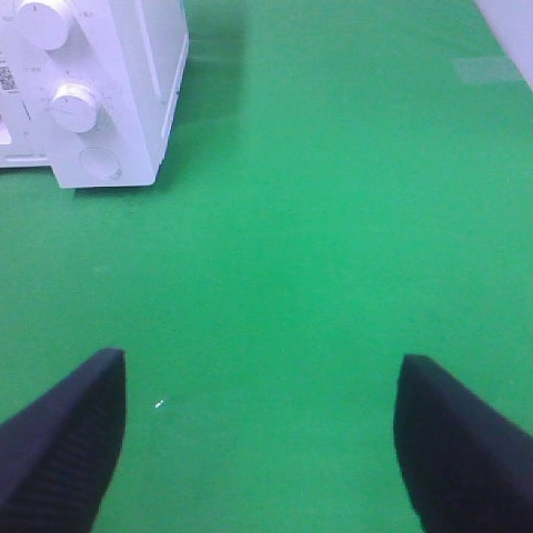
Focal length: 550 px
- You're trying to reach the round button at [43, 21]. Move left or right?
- Left.
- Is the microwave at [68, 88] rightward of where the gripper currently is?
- No.
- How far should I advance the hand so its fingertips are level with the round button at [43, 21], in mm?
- About 325 millimeters.
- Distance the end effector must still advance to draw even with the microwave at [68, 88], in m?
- About 0.359 meters.
